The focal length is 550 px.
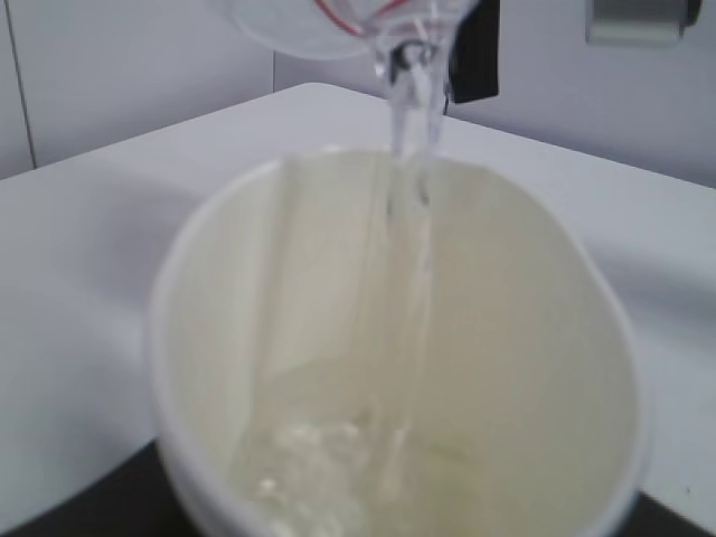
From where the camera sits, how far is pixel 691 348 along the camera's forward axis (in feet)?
0.999

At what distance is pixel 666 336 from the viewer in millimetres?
312

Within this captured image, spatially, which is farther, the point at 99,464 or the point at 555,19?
the point at 555,19

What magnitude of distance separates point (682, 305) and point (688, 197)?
0.217 meters

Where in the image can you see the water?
(408, 224)

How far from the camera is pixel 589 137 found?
0.582 metres

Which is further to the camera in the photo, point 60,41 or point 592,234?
point 592,234

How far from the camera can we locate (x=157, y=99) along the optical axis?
477 mm

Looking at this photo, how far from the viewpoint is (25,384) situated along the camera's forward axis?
221 mm

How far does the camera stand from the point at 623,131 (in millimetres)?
566

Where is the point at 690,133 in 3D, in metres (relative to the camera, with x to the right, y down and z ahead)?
(0.323, -0.113, 0.540)

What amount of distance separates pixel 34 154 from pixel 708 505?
434mm

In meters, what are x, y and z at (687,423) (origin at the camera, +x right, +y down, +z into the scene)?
(0.150, 0.079, 0.253)

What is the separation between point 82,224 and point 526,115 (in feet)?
1.506

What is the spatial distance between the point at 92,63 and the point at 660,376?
16.48 inches

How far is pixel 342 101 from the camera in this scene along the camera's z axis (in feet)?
2.114

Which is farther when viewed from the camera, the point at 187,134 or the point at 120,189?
the point at 187,134

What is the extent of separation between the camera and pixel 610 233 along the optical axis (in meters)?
0.422
